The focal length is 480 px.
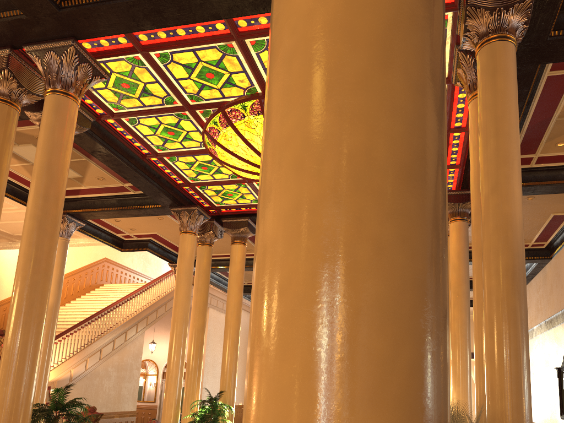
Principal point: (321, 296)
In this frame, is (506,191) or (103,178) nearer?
(506,191)

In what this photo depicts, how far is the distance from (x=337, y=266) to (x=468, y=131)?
751 cm

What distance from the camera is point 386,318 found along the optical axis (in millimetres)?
696

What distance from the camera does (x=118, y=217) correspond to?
10.9 meters

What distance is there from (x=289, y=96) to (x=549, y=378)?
14.6 metres

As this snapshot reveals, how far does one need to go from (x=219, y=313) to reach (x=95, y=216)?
1202cm

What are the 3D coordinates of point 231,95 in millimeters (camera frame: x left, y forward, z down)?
(1289, 6747, -2843)

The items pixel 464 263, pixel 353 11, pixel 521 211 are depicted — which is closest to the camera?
pixel 353 11

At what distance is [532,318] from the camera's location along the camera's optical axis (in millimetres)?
15678

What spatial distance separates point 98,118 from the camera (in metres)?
7.35

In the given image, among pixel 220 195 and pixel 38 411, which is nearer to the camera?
pixel 38 411

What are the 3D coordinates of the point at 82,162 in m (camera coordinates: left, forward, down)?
(4.48, 8.96, -2.51)

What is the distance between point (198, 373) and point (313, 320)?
10.2 metres

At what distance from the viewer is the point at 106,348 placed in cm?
1445

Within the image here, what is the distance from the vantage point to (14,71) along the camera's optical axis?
18.2ft

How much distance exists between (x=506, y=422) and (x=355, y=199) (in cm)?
354

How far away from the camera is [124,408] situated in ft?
50.4

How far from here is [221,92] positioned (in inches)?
264

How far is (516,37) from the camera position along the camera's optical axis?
4.52 meters

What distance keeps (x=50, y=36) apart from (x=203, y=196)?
5039mm

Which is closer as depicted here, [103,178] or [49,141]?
[49,141]

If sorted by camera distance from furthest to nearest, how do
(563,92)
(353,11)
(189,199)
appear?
(189,199) → (563,92) → (353,11)

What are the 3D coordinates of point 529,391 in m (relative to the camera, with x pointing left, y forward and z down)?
(-1.69, 3.83, 0.76)
